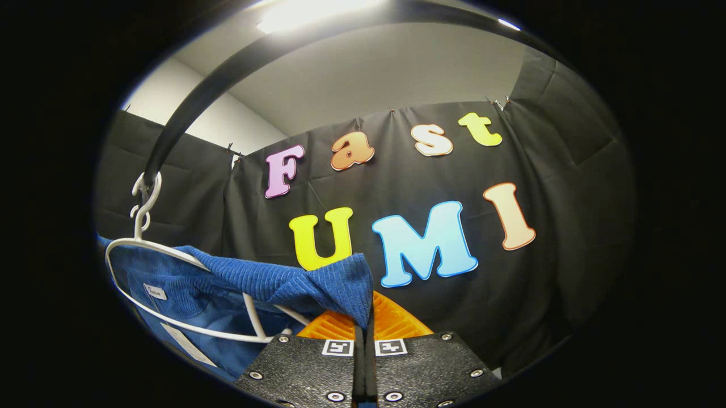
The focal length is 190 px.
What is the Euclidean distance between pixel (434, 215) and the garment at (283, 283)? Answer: about 0.630 m
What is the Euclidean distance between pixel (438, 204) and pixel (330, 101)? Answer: about 2.193 m
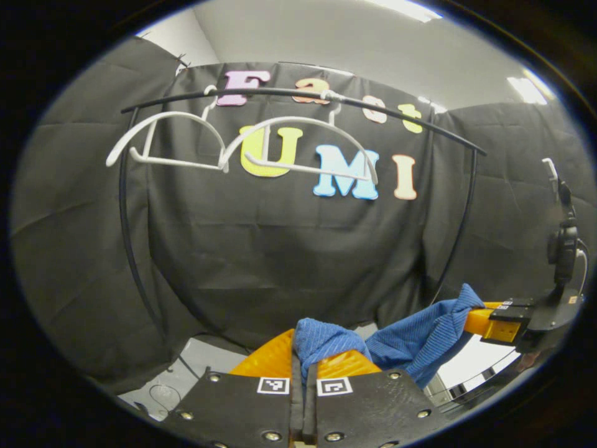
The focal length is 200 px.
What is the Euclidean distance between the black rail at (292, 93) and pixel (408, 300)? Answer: about 1.518 m
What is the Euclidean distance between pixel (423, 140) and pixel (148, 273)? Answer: about 1.887 m
